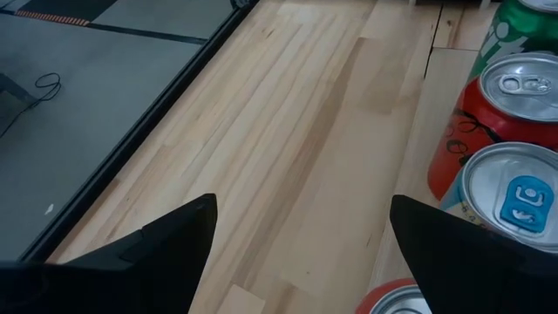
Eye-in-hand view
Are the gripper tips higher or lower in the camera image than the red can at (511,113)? Lower
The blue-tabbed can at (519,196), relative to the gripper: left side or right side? Right
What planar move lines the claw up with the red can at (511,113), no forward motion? Right: 0.116 meters; up: 0.027 meters
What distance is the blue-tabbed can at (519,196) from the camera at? 0.121 meters
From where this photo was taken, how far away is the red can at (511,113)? 0.153 meters
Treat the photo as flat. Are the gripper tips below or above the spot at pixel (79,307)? Above
